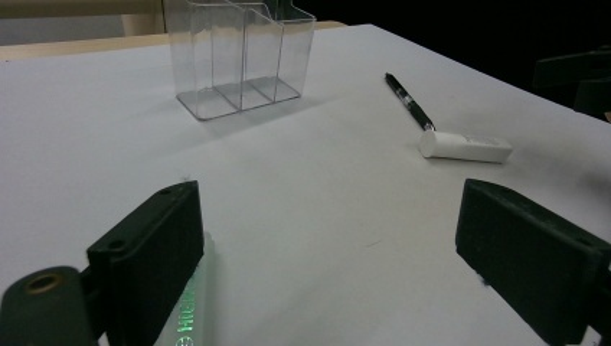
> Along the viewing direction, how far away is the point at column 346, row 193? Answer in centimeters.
25.0 cm
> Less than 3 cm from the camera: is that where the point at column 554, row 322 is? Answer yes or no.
no
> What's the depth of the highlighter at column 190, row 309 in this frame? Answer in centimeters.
15.0 cm
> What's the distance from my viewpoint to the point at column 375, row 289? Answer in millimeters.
189 mm
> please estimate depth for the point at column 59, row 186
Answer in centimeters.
20.8 cm
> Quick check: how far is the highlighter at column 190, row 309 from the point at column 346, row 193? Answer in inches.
5.6 in
